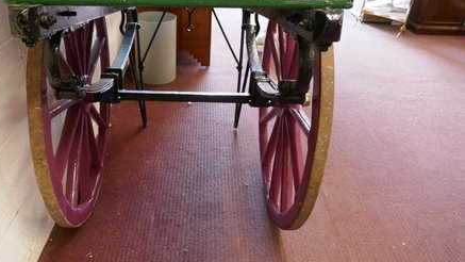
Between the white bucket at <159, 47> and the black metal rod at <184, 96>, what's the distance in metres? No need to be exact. About 0.9m.
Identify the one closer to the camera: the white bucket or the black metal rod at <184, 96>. The black metal rod.
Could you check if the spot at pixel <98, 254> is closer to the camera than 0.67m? No.
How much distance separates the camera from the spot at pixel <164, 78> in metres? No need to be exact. About 2.5m.
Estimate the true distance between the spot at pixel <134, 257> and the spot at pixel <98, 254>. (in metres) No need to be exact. About 0.1m.
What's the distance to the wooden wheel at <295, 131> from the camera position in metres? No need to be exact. About 1.4m.
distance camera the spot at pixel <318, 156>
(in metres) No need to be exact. About 1.2m.
